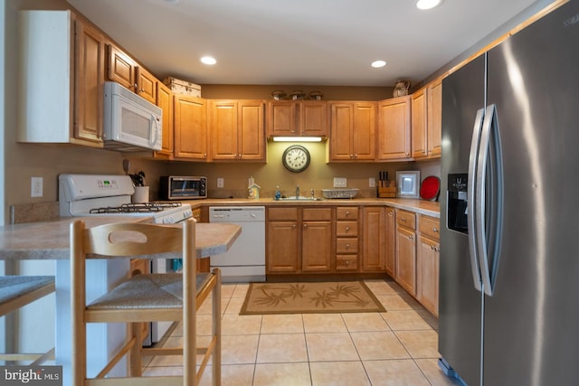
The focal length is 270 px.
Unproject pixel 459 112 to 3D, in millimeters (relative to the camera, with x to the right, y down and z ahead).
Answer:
(889, -422, 1427)

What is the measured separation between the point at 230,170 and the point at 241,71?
4.04 feet

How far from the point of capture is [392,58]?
2822 mm

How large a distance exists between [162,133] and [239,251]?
1501 mm

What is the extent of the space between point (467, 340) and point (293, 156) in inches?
107

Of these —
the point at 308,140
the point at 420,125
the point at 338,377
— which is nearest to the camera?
the point at 338,377

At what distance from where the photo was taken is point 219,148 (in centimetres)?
334

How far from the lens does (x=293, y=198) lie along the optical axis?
3.60 metres

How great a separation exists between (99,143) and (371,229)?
2655 mm

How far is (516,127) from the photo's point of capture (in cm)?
107

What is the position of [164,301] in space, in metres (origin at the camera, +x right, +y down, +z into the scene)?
(-0.43, 0.37, 0.94)

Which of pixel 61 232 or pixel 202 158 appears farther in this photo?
pixel 202 158

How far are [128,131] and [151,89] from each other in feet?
2.68

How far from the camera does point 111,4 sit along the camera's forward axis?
1967 millimetres

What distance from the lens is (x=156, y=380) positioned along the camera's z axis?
0.89 meters

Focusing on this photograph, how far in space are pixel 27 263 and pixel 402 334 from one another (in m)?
2.46

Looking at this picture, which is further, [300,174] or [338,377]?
[300,174]

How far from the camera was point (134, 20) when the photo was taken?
217 centimetres

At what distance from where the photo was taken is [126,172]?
105 inches

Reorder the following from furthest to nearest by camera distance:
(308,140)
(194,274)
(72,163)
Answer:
(308,140) → (72,163) → (194,274)

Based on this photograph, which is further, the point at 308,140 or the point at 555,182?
the point at 308,140

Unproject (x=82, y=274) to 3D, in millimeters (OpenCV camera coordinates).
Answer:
(-654, 258, 861)

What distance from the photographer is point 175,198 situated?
3191 millimetres
